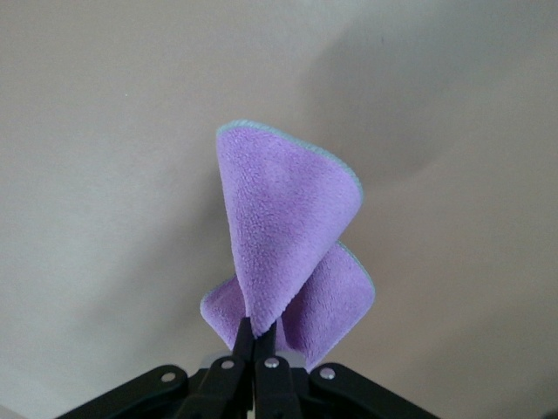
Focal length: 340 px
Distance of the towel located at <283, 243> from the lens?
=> 0.162 metres
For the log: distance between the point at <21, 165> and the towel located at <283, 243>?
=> 0.376 metres
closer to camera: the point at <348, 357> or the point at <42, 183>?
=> The point at <42, 183>
